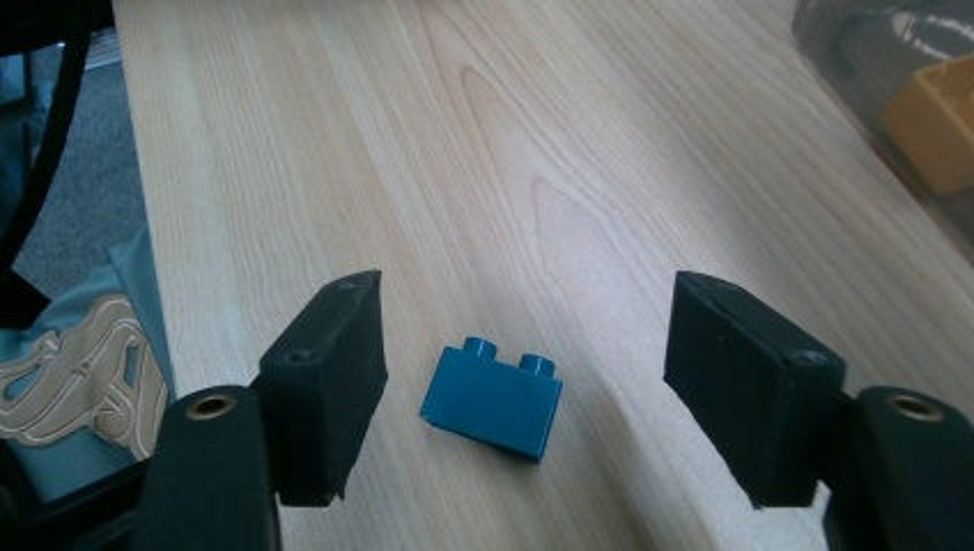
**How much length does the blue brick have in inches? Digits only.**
1.2

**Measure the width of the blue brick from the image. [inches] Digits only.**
0.8

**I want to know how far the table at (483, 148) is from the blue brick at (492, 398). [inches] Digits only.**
3.6

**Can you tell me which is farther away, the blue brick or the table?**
table

